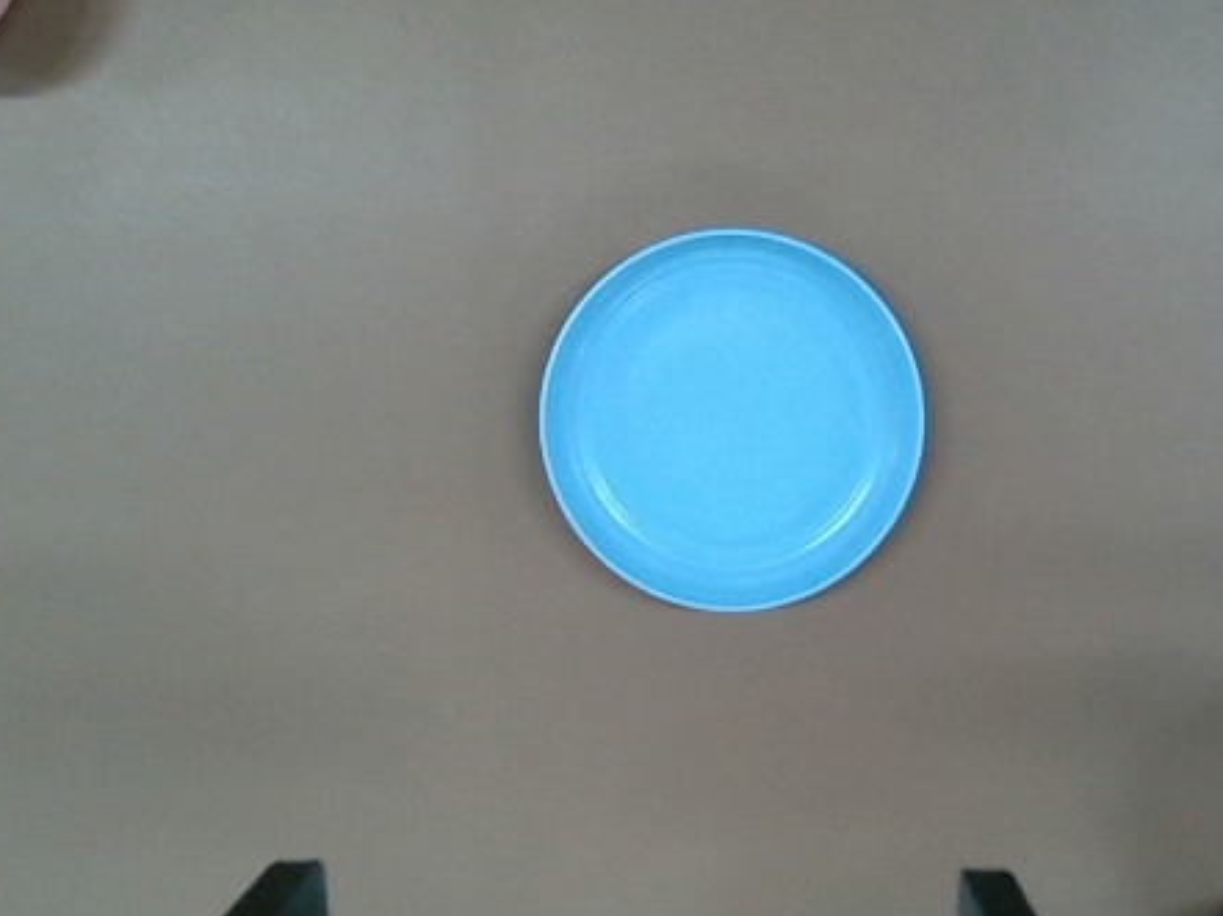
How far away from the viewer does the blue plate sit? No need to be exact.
~564 mm

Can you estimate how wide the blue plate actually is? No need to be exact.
~197 mm

